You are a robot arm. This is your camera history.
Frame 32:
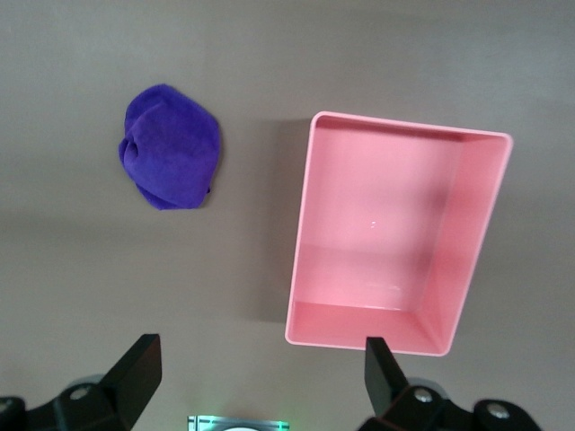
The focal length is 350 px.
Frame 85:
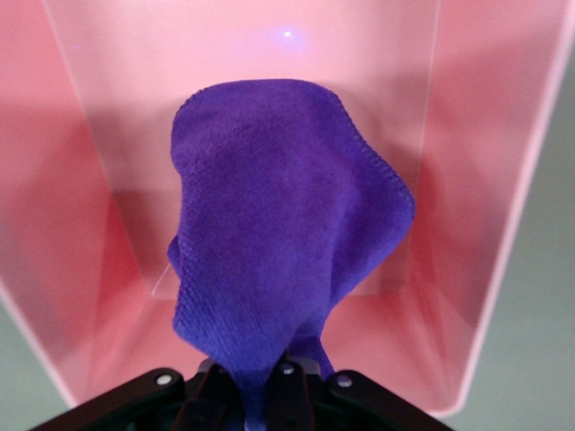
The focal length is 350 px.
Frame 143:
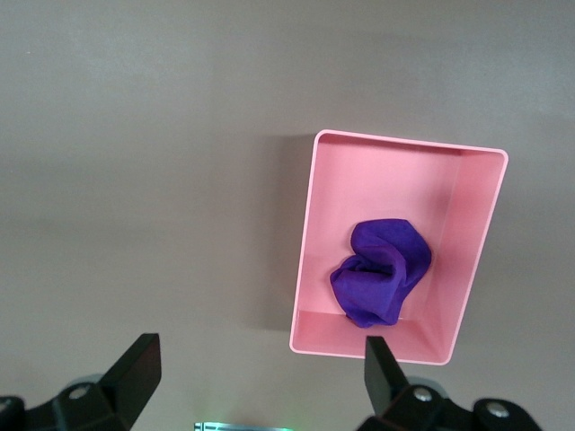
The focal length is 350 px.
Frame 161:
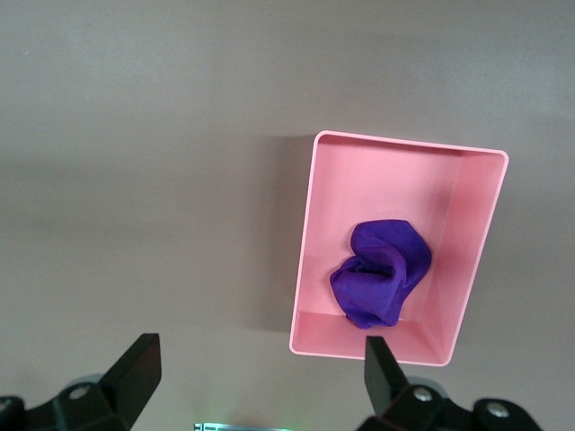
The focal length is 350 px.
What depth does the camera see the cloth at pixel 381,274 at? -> I'd say 54.1 centimetres.
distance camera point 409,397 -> It's roughly 10.4 centimetres from the lens.
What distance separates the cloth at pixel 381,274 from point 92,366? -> Straight line: 55.5 centimetres.
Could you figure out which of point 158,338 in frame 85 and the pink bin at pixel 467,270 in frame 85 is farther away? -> It would be point 158,338 in frame 85.
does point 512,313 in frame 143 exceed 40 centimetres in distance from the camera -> yes
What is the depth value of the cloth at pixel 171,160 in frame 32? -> I'd say 46.2 centimetres.
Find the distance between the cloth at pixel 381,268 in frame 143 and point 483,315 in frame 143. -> roughly 22.6 centimetres
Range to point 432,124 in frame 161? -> The depth is 51.1 centimetres.
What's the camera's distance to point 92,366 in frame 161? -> Maybe 64.5 centimetres.
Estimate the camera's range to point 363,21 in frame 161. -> Approximately 47.2 centimetres.
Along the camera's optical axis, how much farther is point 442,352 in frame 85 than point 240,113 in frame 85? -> 6.1 centimetres farther.
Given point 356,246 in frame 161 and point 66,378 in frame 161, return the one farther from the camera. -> Farther: point 66,378 in frame 161
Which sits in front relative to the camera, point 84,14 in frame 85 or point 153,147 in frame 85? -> Point 84,14 in frame 85 is closer to the camera.
